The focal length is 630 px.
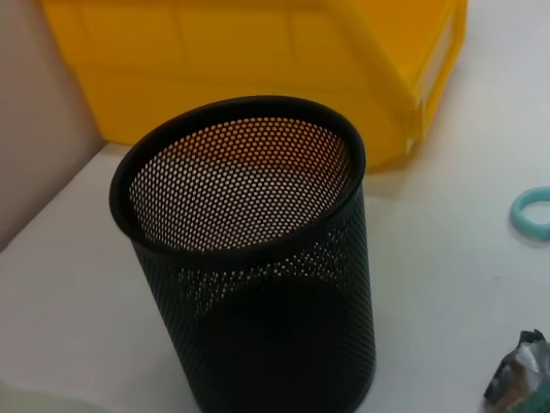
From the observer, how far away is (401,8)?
0.40 meters

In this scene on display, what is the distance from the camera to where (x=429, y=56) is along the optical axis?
32.7 cm

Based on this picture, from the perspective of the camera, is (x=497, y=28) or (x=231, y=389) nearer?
(x=231, y=389)

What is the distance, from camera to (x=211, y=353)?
0.679 feet

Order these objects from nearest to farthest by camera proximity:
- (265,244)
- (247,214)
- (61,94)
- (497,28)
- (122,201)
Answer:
(265,244)
(122,201)
(247,214)
(61,94)
(497,28)

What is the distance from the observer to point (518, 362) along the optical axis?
24.0 centimetres

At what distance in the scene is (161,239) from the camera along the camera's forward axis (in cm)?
23.5

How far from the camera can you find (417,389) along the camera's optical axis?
25.2 cm

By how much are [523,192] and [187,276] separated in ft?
0.68

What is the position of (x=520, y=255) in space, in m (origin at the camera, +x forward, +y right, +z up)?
(0.296, 0.114, -0.023)

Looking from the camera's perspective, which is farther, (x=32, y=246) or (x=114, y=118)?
(x=114, y=118)

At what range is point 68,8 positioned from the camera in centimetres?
34.5

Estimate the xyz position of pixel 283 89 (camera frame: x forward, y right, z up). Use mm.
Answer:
(327, 4, 61)

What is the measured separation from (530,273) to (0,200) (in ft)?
0.91

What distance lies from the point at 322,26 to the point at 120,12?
11.2 centimetres

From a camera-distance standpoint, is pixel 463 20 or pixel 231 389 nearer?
pixel 231 389

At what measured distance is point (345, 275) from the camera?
204 millimetres

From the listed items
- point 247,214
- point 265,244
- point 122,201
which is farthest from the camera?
point 247,214

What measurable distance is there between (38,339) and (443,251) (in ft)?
0.65

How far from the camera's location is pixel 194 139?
0.774 feet

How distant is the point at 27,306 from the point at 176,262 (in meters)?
0.17

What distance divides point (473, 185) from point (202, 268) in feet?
0.68

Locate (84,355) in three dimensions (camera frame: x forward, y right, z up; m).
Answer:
(0.288, -0.087, -0.068)
